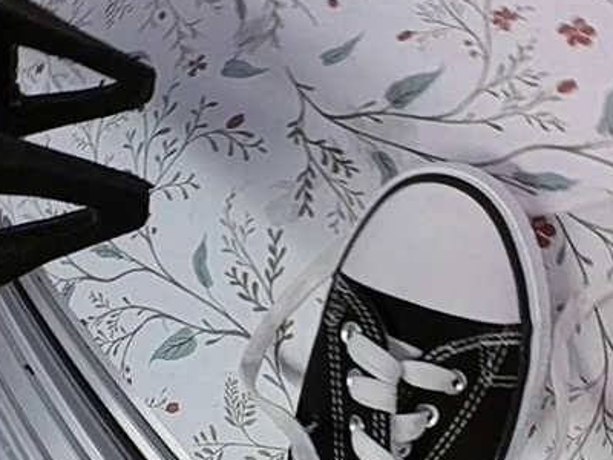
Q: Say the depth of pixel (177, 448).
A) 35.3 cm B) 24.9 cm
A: B)
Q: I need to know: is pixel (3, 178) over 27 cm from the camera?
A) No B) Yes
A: A)
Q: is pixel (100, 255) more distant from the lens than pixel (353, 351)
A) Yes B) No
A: A)
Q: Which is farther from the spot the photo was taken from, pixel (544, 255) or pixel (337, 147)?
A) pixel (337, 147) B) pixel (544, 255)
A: A)
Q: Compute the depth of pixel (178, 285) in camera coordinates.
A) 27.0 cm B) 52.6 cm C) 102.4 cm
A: A)
